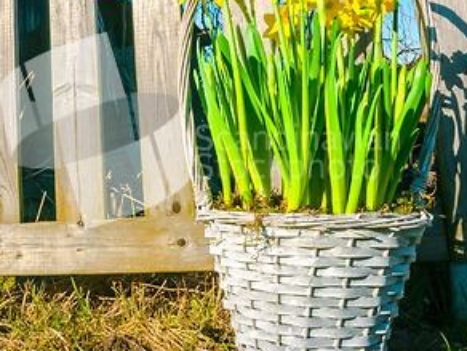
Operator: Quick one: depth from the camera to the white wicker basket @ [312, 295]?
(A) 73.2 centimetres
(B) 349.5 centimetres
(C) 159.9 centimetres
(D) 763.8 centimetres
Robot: A
